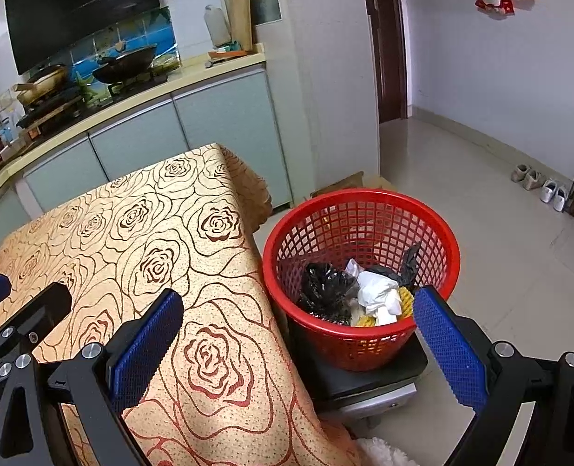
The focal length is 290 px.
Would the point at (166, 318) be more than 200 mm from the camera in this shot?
No
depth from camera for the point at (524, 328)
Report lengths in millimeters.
723 mm
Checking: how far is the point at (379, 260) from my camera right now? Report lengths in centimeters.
40.7 cm
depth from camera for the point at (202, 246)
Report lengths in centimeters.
32.4 cm
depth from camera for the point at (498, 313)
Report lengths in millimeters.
804 mm
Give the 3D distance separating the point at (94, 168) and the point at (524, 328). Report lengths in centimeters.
172.3 cm
